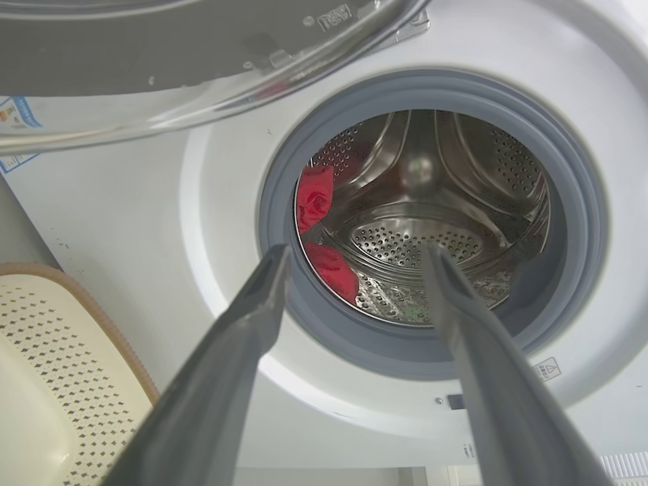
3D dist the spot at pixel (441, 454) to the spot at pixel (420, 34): 18.9 inches.
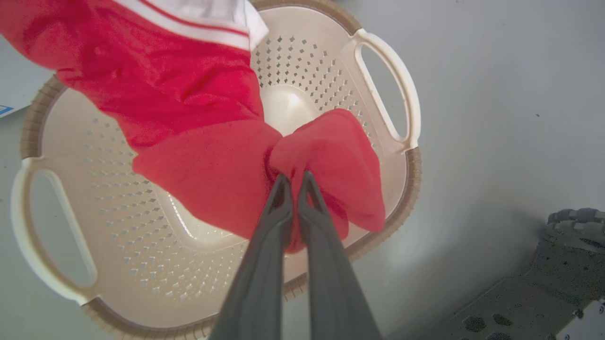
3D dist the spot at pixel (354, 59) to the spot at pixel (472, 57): 10.6 inches.
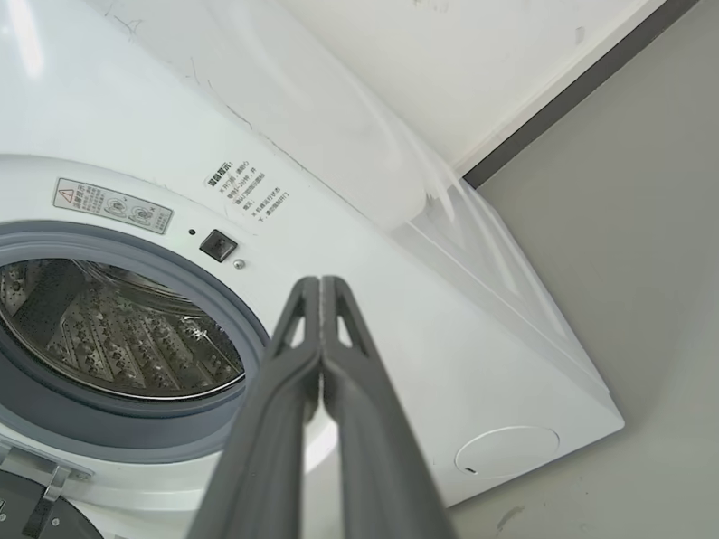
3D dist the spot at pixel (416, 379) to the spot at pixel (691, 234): 17.0 inches.
